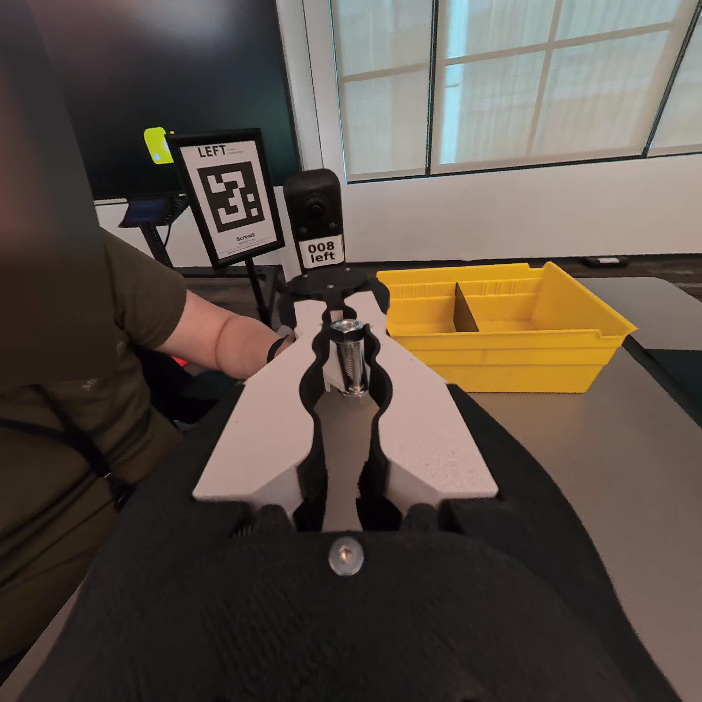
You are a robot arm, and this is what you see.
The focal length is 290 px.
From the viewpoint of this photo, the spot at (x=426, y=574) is 48 millimeters away.
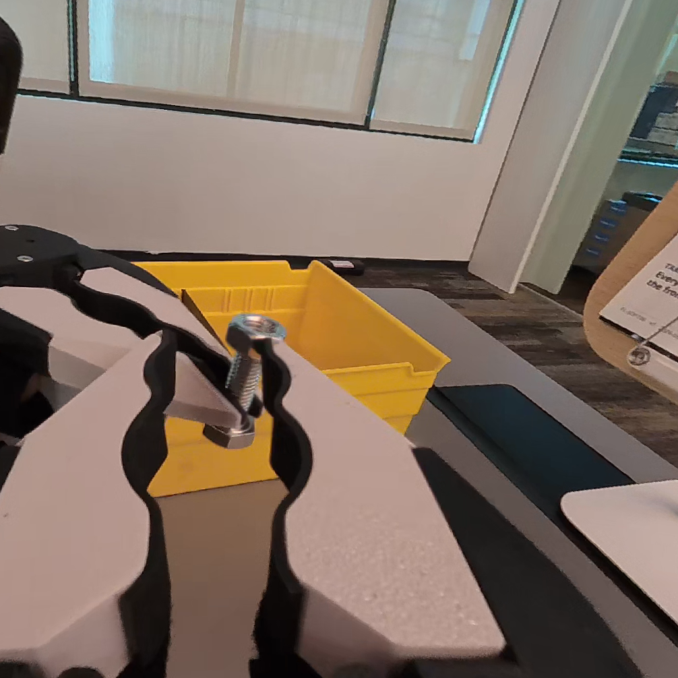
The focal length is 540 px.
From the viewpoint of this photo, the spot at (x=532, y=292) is 3688 millimeters away.
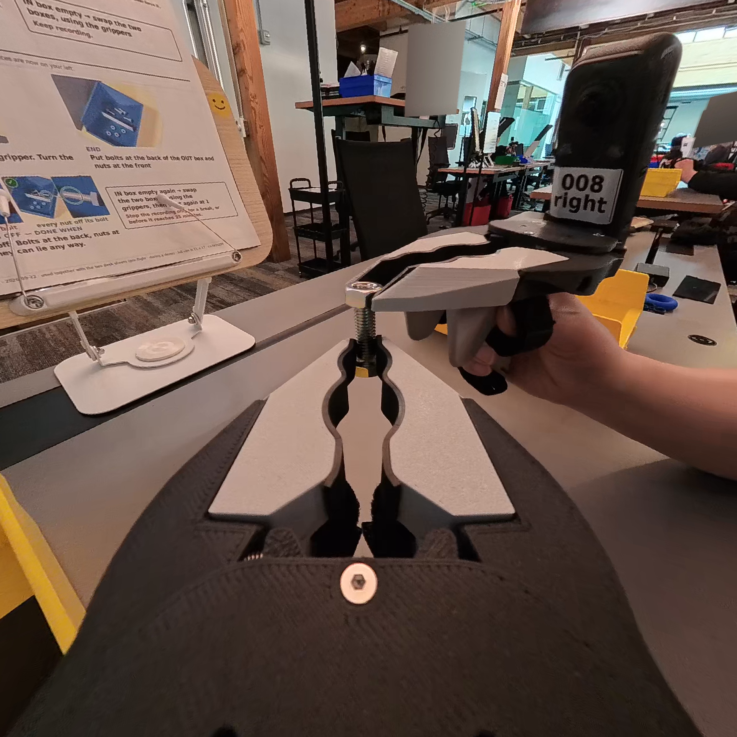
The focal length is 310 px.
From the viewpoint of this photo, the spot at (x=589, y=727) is 37 millimeters away.
